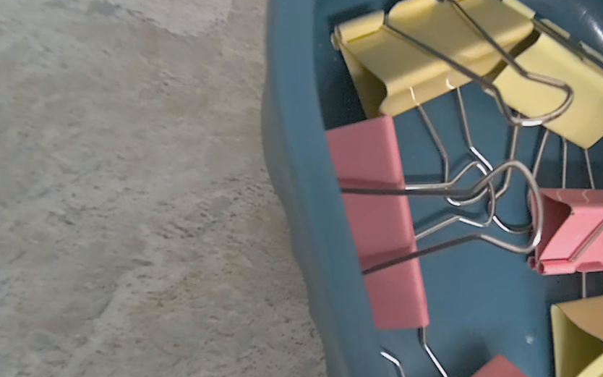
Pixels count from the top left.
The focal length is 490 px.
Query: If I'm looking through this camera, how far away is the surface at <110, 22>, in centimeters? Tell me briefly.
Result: The surface at <110, 22> is at a depth of 12.5 cm.
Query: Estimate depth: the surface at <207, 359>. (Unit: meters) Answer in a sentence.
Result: From where the picture was taken, the surface at <207, 359> is about 0.128 m away.
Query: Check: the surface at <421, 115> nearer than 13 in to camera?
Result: yes
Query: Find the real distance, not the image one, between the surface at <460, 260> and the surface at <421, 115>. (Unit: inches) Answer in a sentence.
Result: The segment joining the surface at <460, 260> and the surface at <421, 115> has a length of 1.7 in.
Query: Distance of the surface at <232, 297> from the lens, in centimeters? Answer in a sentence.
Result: From the lens, the surface at <232, 297> is about 13.0 cm away.
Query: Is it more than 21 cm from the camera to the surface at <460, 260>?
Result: no
